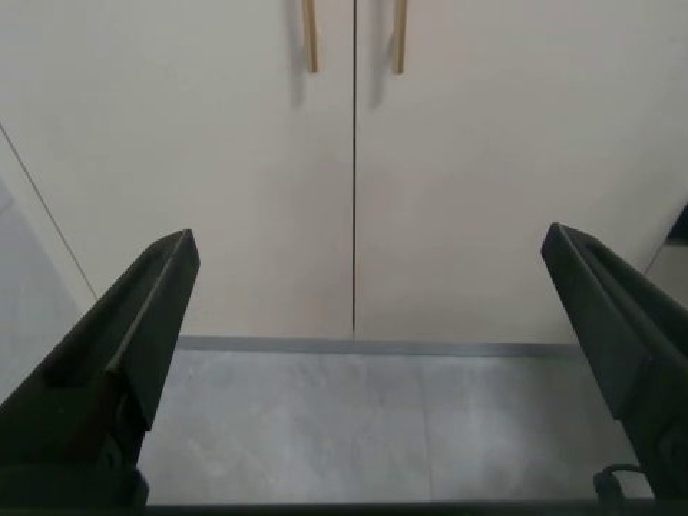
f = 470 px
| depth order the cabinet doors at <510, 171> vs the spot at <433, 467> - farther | The spot at <433, 467> |
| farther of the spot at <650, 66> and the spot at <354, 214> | The spot at <354, 214> |
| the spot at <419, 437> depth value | 726 mm |
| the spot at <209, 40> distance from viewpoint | 432 mm |
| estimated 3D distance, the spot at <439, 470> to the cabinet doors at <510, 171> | 455 mm |
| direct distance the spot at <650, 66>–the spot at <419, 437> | 574 mm |
